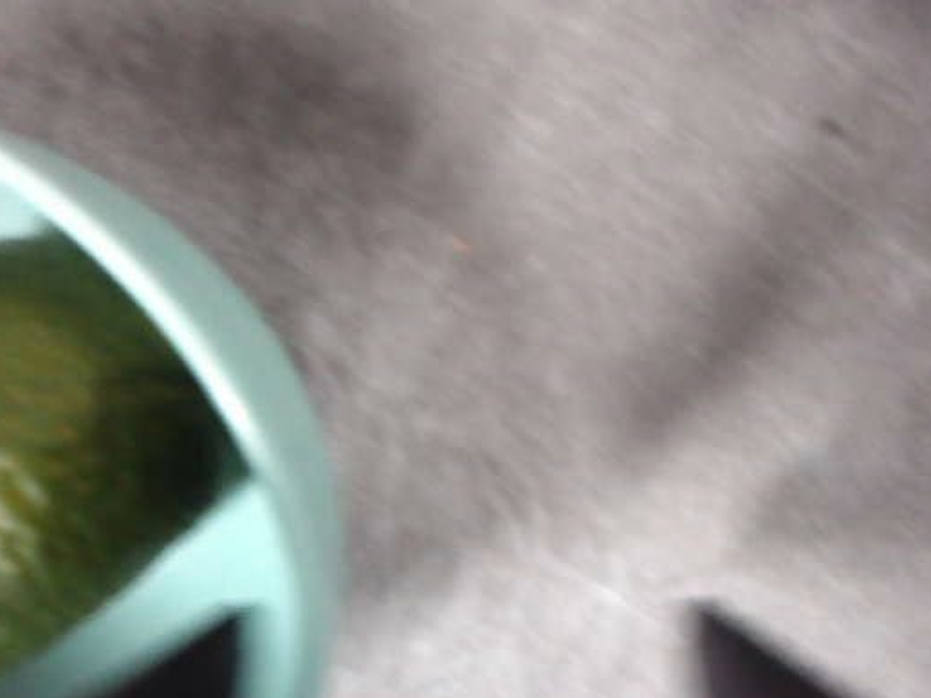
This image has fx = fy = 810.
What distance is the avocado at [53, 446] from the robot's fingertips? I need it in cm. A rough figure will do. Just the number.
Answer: 6
